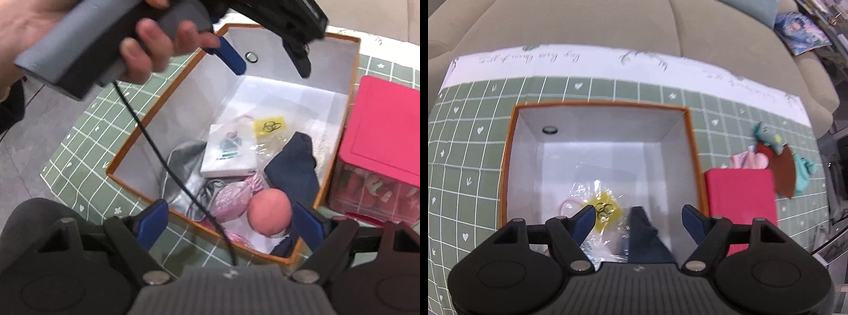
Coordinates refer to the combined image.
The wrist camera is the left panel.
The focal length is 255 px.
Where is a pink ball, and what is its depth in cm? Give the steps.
Location: (270, 213)
Edges: (259, 233), (280, 190)
Size in pixels = √((280 − 259)² + (233 − 190)²) = 48 px
Physical size ≈ 5.4 cm
Distance = focal length × physical size ÷ size in pixels = 255 × 5.4 ÷ 48 = 28.7 cm
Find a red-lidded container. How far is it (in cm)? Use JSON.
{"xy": [402, 137], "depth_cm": 19.4}
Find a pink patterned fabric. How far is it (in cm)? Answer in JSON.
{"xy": [234, 199], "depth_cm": 29.1}
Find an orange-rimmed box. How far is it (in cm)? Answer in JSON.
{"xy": [159, 114], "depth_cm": 30.6}
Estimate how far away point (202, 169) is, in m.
0.317
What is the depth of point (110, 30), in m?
0.112
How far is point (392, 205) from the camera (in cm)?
21.8
